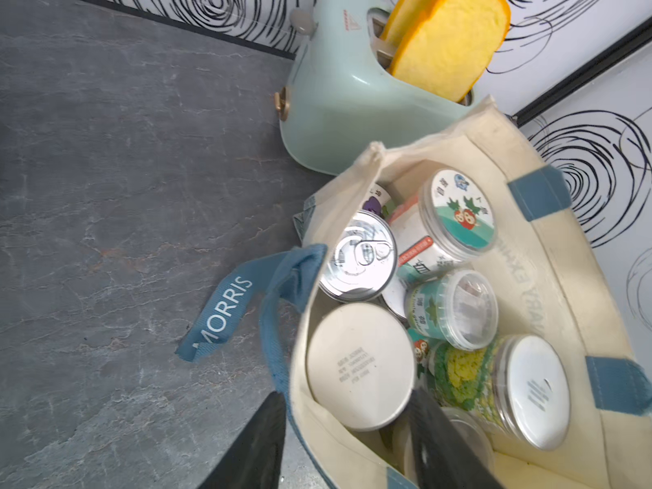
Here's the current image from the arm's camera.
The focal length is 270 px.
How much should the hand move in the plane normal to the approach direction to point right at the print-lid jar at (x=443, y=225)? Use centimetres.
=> 8.0 centimetres right, 0.1 centimetres up.
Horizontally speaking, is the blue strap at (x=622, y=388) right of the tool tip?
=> Yes.
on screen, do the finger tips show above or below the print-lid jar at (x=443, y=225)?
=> Below.
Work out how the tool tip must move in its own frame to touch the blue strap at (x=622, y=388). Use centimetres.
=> 21.8 centimetres right, 10.3 centimetres down, 8.3 centimetres forward.
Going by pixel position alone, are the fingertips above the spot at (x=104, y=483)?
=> Yes.
